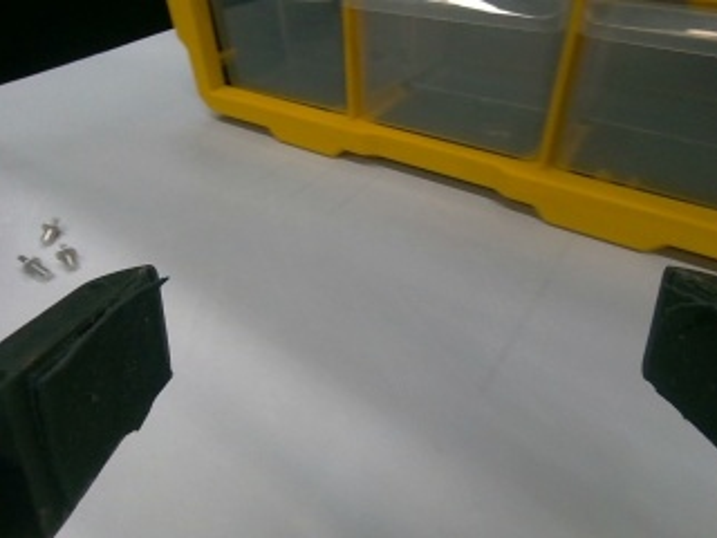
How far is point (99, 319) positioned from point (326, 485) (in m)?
0.11

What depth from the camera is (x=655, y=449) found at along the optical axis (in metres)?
0.16

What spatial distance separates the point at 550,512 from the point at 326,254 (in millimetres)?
151

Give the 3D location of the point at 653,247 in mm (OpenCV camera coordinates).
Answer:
(142, -10, 232)

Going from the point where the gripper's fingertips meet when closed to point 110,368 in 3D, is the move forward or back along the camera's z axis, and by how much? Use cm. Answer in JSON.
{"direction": "back", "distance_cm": 3.9}

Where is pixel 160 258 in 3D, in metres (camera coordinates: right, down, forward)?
(-0.102, -0.005, 0.251)

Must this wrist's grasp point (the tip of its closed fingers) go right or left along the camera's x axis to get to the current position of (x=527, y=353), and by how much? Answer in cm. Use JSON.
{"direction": "right", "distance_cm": 5.9}

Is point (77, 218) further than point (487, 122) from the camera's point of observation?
Yes

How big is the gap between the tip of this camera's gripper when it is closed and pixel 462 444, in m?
0.08

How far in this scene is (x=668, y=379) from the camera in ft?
0.27

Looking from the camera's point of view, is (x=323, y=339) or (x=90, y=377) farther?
(x=323, y=339)

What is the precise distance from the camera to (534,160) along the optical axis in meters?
0.26

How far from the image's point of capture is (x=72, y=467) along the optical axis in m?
0.07

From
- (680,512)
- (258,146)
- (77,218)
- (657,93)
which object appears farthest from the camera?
(258,146)

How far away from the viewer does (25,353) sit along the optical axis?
0.203 ft

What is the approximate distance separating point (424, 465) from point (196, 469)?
0.08 m

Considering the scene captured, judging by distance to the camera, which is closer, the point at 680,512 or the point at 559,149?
the point at 680,512

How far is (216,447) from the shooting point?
170 millimetres

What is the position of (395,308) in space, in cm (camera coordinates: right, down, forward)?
(1.7, 1.8, 21.9)

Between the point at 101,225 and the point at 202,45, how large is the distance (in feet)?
0.49

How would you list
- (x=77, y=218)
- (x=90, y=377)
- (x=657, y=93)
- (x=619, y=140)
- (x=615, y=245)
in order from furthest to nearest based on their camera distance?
(x=77, y=218)
(x=615, y=245)
(x=619, y=140)
(x=657, y=93)
(x=90, y=377)

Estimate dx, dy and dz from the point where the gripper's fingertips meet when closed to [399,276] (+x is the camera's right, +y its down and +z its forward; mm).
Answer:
(10, -3, 123)

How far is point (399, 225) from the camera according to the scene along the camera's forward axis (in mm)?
267

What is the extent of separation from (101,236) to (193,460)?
0.510 ft

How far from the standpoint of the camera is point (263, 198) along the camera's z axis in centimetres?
29.2

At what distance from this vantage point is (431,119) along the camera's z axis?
0.913 feet

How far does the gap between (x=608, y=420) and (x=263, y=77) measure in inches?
11.52
